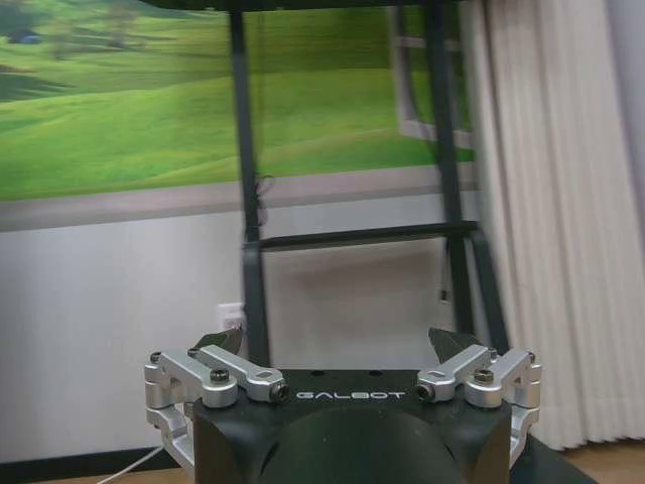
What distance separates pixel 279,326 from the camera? 111 cm
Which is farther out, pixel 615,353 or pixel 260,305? pixel 615,353
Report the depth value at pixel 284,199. 112 cm
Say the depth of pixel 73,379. 109 cm
